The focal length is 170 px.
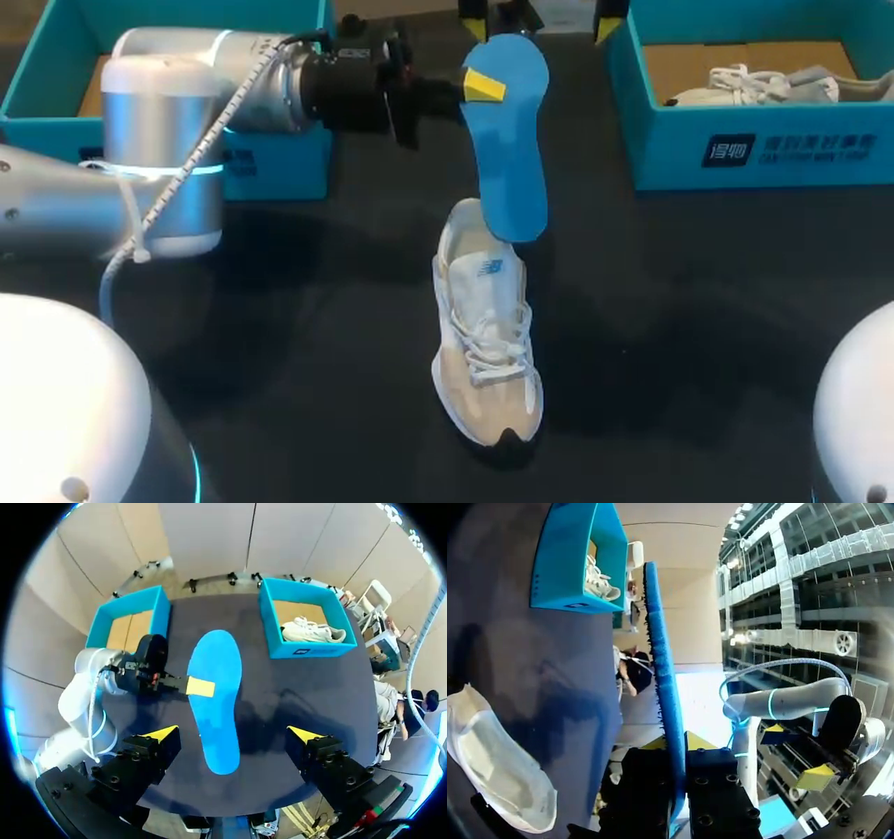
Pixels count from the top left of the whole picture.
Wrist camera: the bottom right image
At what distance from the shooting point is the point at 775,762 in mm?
4481

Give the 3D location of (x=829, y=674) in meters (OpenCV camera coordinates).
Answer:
(3.920, 0.141, 2.891)

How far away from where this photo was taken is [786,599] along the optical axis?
11.874 ft

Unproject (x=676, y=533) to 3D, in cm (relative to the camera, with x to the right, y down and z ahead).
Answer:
(4.0, -181.7, 173.1)

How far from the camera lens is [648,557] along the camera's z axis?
216.6cm

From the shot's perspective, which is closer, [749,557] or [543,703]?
[543,703]

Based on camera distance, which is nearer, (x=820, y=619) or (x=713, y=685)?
(x=713, y=685)

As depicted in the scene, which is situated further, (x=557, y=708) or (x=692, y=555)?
(x=692, y=555)

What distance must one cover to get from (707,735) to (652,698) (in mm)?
844

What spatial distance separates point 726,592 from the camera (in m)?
6.251

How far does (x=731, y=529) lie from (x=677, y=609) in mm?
5471

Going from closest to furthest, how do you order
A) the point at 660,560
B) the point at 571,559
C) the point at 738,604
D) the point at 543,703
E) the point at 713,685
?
the point at 571,559, the point at 543,703, the point at 713,685, the point at 660,560, the point at 738,604

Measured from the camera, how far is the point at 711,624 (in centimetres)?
238.1

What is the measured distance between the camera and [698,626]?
237.4 cm

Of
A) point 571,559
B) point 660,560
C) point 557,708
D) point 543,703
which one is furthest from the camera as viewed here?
point 660,560

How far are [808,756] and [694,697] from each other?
4349 mm

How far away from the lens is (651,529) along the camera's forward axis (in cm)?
167.5

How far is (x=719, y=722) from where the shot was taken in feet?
6.182

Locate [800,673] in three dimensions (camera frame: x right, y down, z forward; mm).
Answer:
(3774, 101, 3939)

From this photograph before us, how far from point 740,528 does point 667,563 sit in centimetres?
505.2

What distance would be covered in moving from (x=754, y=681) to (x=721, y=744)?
486.5cm

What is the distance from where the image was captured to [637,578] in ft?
7.598

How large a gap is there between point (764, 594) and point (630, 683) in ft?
17.113
